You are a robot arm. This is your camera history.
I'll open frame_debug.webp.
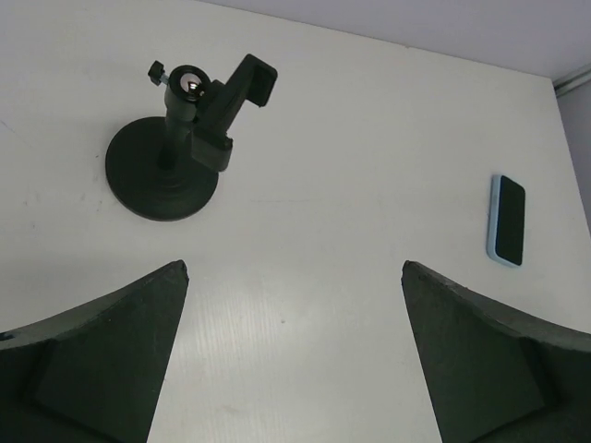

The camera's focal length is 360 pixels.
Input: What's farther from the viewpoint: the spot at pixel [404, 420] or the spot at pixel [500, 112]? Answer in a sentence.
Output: Looking at the spot at pixel [404, 420] and the spot at pixel [500, 112], the one further back is the spot at pixel [500, 112].
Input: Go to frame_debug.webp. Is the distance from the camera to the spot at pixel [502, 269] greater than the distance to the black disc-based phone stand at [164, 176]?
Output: yes
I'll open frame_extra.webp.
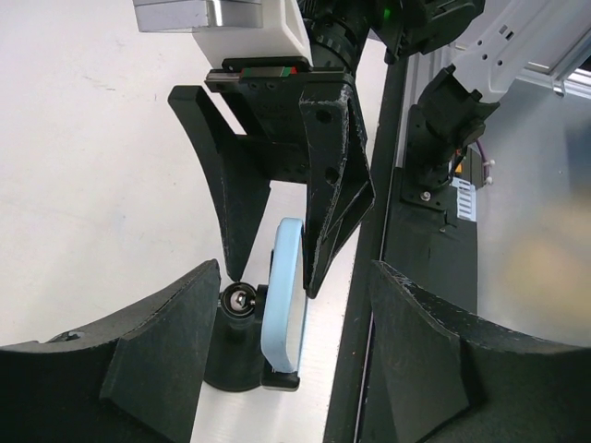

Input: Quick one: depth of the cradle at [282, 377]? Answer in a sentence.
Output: The estimated depth of the cradle at [282, 377] from the camera is 8.7 inches.
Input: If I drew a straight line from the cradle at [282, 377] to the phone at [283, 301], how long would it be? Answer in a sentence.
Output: Measured in 3D, the distance from the cradle at [282, 377] to the phone at [283, 301] is 2.9 inches.
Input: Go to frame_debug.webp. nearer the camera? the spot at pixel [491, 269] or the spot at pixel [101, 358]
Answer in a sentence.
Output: Of the spot at pixel [101, 358] and the spot at pixel [491, 269], the one nearer the lens is the spot at pixel [101, 358].
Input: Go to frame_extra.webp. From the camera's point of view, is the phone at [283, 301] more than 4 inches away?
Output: yes
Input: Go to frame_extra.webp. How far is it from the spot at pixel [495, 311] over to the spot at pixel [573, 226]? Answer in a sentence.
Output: Taking depth into account, the spot at pixel [495, 311] and the spot at pixel [573, 226] are 8.6 inches apart.
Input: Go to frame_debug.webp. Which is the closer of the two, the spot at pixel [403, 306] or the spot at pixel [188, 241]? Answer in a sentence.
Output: Of the spot at pixel [403, 306] and the spot at pixel [188, 241], nearest the camera position is the spot at pixel [188, 241].
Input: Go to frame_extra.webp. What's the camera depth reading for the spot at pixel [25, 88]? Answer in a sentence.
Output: Along the camera's viewing axis, the spot at pixel [25, 88] is 20.5 inches out.
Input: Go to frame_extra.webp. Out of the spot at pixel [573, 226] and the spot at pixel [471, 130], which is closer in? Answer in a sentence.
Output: Of the two, the spot at pixel [573, 226] and the spot at pixel [471, 130], the one nearest the camera is the spot at pixel [471, 130].
